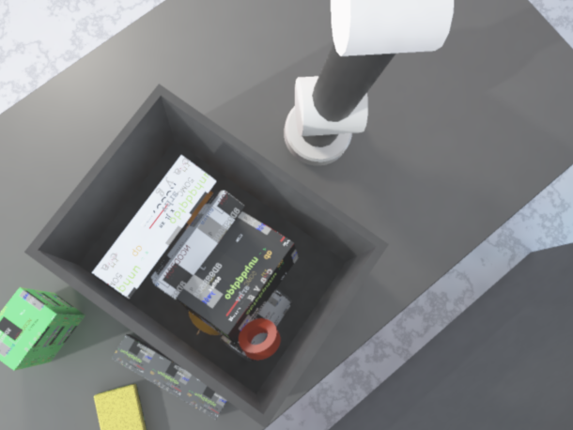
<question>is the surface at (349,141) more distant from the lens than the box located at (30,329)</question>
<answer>yes</answer>
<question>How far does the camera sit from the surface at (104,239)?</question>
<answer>roughly 39.5 in</answer>
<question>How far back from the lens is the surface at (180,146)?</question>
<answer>roughly 41.1 in</answer>
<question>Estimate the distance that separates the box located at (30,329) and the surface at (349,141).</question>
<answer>roughly 23.8 in</answer>
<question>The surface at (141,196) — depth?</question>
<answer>roughly 40.2 in</answer>
